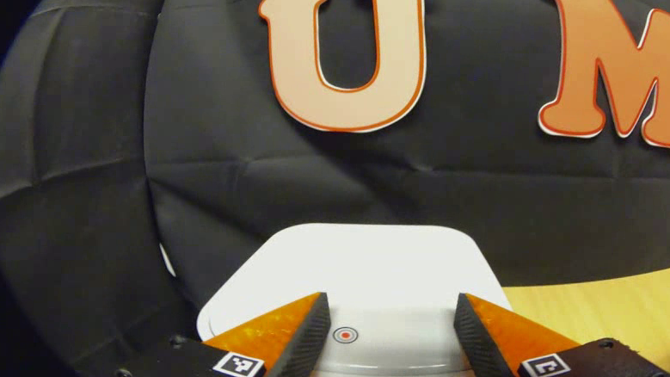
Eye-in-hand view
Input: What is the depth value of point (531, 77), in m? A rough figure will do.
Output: It's 0.30 m away.
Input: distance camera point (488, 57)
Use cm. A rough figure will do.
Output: Roughly 32 cm from the viewpoint.
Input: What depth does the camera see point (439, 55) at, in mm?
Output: 354 mm.
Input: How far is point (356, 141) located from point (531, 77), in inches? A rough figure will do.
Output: Around 12 in, point to point.
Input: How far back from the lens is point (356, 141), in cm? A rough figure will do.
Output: The camera is 47 cm from point (356, 141).
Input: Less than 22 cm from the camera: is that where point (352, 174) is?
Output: No.
